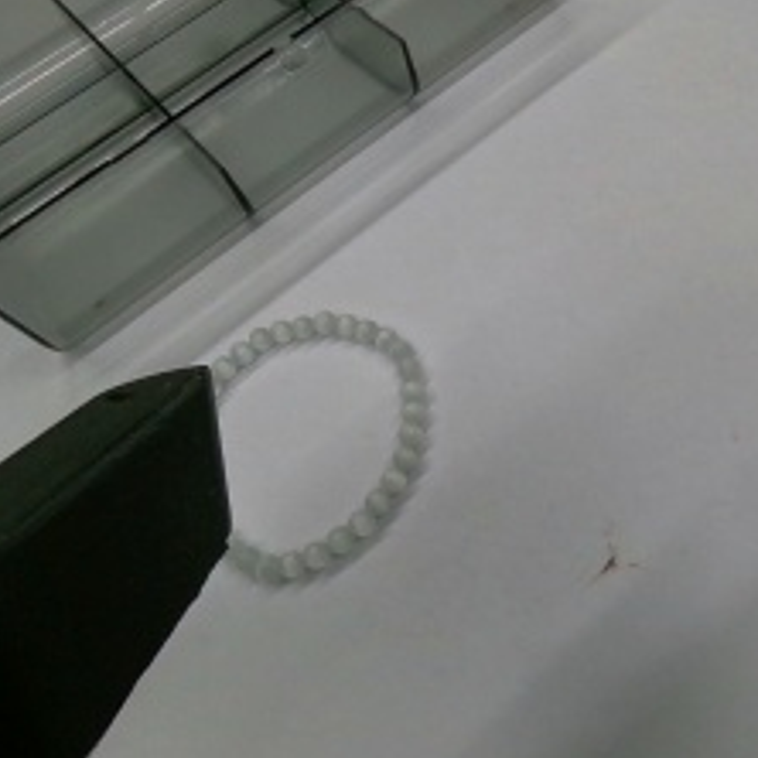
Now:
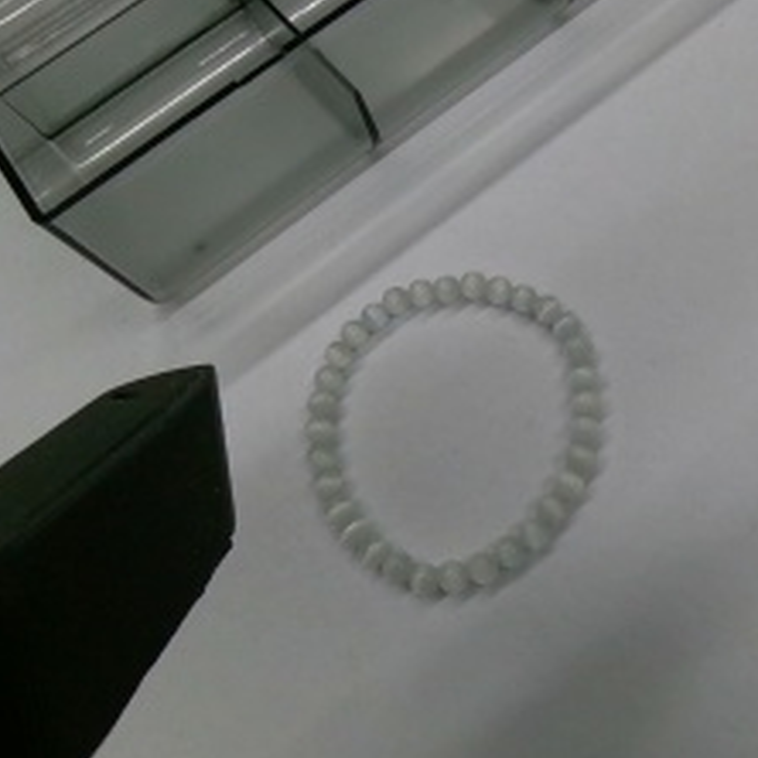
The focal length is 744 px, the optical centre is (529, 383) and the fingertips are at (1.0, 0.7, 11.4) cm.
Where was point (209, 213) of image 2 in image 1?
[110, 275]
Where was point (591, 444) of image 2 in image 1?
[417, 447]
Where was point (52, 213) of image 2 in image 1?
out of view
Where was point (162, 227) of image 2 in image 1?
[67, 287]
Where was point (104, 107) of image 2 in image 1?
[28, 195]
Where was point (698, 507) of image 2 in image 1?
[505, 494]
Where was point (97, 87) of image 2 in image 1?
[23, 179]
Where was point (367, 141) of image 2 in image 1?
[241, 210]
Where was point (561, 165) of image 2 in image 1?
[407, 221]
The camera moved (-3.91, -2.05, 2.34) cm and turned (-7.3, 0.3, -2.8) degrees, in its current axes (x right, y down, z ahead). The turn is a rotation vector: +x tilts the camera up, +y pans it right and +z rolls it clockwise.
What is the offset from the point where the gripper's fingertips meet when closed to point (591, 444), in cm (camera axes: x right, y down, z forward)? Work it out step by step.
Match in image 1: (417, 447)
Lens distortion: small
Without the rotation = (417, 447) rotated by (7.3, -0.3, 2.8) degrees = (413, 346)
Parallax in x = 413 - 591 = -178 px
Pixels from centre = 413 - 529 = -116 px
Depth = (focal length * move right - pixels from centre * move ahead) / parallax = (744 * (-3.91) - (-116) * 2.34) / (-178) = (-2909.04 - (-271.44)) / (-178) = -2637.6 / (-178) = 14.8 cm
Right of the camera = (x - centre x) * depth / focal length = (591 - 529) * 14.8 / 744 = 1.2 cm
Down from the camera = (y - centre y) * depth / focal length = (444 - 383) * 14.8 / 744 = 1.2 cm
From the fingertips = (right, down, depth) - fingertips = (1.2, 1.2, 14.8) - (1.0, 0.7, 11.4) = (0.2, 0.5, 3.4) cm
Would closing now pinch that exact spot? no
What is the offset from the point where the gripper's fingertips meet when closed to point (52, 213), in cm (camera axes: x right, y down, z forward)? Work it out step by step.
Match in image 1: out of view, so can't triangulate
Estimated depth ≈ 12.7 cm
Right of the camera = (x - centre x) * depth / focal length = (52 - 529) * 12.7 / 744 = -8.1 cm
Down from the camera = (y - centre y) * depth / focal length = (213 - 383) * 12.7 / 744 = -2.9 cm
From the fingertips = (right, down, depth) - fingertips = (-8.1, -2.9, 12.7) - (1.0, 0.7, 11.4) = (-9.1, -3.6, 1.3) cm
Would closing now pinch that exact spot? no
